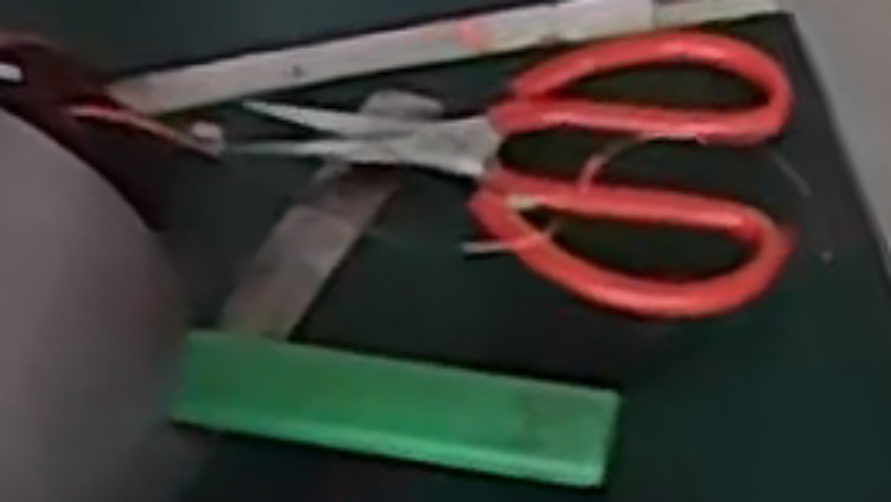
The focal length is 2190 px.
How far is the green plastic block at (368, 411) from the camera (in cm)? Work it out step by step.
Endpoints: (176, 375), (614, 444)
True span ≈ 11.4 cm
Apparent span = √((614 − 176)² + (444 − 375)²) = 443 px
Depth = focal length × true span ÷ apparent span = 2190 × 11.4 ÷ 443 = 56.4 cm
